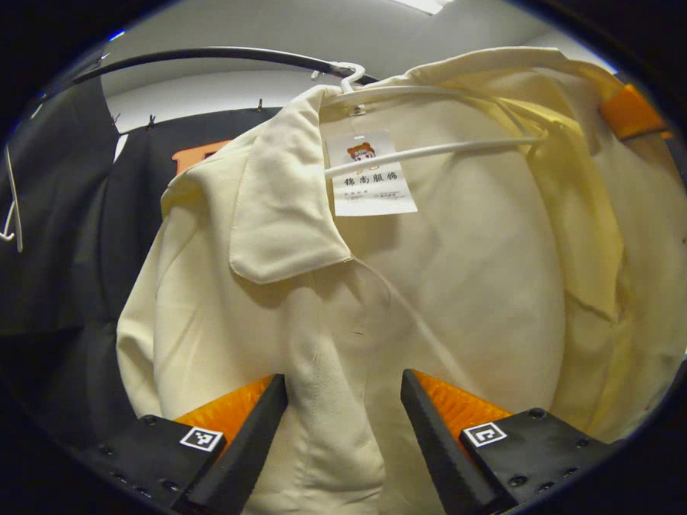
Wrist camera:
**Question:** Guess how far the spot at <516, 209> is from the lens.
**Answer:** 14 cm.

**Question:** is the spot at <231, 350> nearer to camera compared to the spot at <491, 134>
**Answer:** Yes.

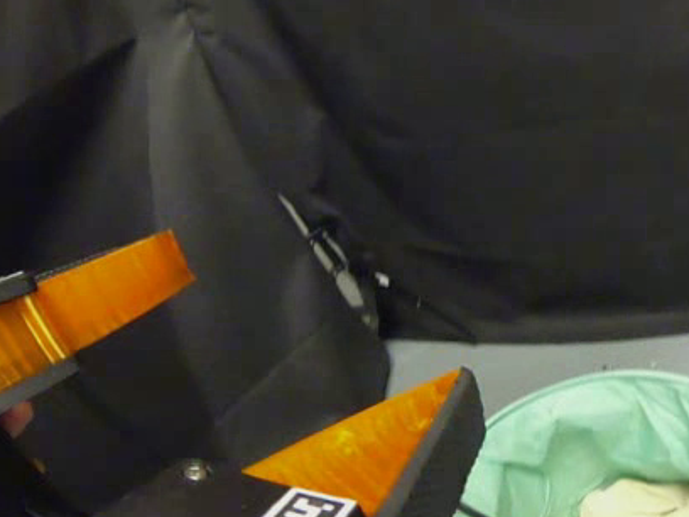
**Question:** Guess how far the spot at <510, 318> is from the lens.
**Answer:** 124 cm.

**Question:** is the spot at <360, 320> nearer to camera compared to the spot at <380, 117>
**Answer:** No.

